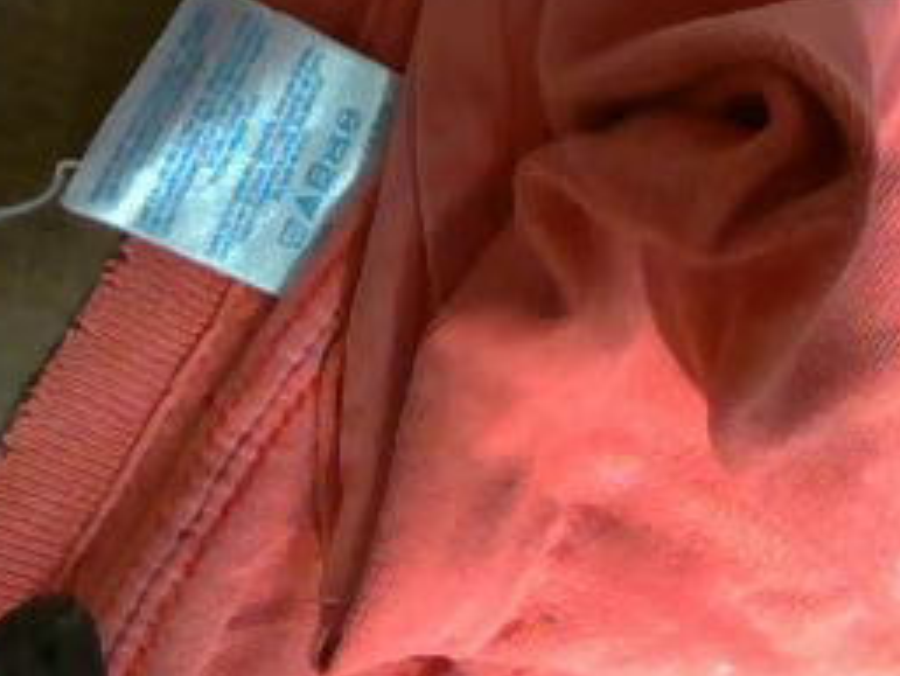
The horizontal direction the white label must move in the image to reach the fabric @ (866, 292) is right.
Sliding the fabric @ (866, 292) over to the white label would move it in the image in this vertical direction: up.
